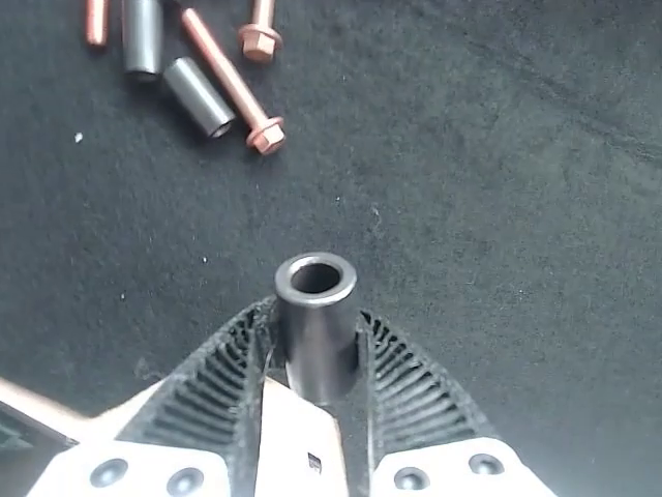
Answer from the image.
**Range to the bolt at pixel (233, 87)?**
23 cm

**Is the gap between the camera and the point at (64, 480) smaller than 4.7 cm?**
No

**Which is closer: the point at (23, 201), the point at (501, 341)?**
The point at (23, 201)

**What's the distance from my viewpoint to the point at (353, 149)?**
24 cm

**Next, the distance between the bolt at pixel (233, 87) and the point at (23, 201).**
11 cm

**How far is the point at (482, 255) away from the point at (64, 480)?**
22 cm

**Can you tell how far the point at (531, 84) is from the camera?**
26 cm

